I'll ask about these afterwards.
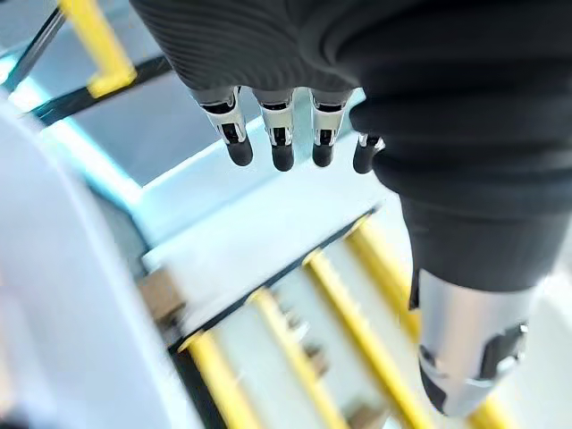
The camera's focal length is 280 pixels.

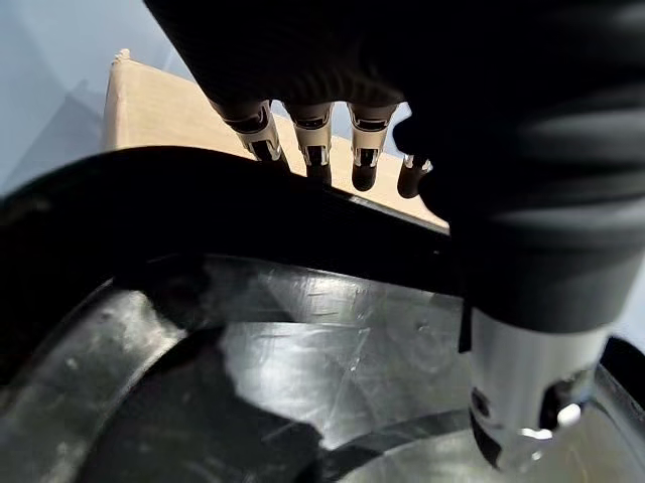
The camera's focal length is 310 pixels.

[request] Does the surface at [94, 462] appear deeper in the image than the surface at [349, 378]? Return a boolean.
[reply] false
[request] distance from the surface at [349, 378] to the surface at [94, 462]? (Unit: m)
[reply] roughly 0.093 m
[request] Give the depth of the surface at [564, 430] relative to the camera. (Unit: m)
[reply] roughly 0.076 m
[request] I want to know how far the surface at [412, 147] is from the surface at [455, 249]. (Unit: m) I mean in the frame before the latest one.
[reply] roughly 0.024 m
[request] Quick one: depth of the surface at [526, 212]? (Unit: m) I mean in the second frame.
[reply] roughly 0.052 m
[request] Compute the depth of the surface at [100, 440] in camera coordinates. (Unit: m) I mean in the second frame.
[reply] roughly 0.099 m
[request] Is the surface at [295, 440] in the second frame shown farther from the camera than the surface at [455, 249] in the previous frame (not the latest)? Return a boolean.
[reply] true
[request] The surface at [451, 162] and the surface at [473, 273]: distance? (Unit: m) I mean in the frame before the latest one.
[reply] roughly 0.025 m
